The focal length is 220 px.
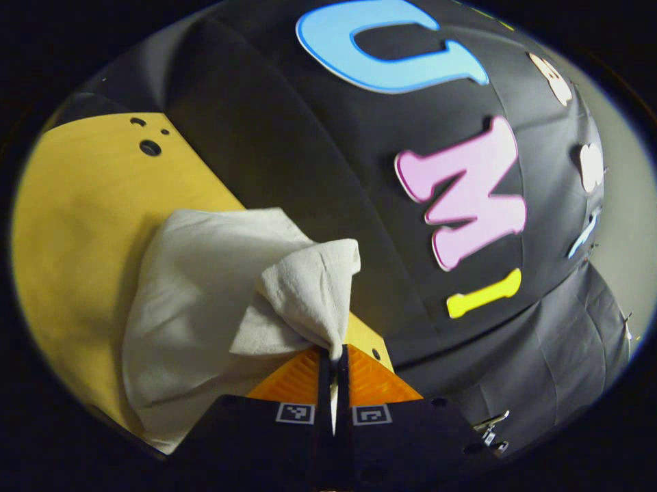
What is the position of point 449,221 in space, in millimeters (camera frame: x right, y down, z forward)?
(282, -66, 455)

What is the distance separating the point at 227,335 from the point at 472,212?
537mm

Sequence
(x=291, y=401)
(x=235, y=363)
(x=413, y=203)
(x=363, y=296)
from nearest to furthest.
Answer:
(x=291, y=401) < (x=235, y=363) < (x=413, y=203) < (x=363, y=296)

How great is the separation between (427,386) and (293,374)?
993mm

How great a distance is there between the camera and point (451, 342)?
2.434ft

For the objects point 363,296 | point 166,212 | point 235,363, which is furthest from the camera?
point 363,296

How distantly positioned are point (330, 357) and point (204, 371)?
8.7 cm

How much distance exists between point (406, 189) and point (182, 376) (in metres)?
0.470

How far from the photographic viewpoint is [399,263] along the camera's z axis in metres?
0.536

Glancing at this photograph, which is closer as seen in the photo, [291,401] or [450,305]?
[291,401]

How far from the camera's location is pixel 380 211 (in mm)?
452

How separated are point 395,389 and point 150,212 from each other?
0.346 meters

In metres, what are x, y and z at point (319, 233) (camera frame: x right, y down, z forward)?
(-0.019, -0.033, 0.493)

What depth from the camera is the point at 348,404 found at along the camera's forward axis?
65 millimetres

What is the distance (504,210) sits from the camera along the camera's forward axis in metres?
0.419

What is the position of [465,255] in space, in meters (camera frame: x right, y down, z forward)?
(0.373, 0.029, 0.513)

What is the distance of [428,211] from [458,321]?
548 mm

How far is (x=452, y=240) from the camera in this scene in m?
0.488

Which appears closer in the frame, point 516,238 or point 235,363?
point 235,363

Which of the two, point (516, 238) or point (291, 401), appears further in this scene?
point (516, 238)

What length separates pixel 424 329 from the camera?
0.711 m

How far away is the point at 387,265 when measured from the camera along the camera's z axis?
0.541 m

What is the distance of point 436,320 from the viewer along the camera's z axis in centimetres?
67.7
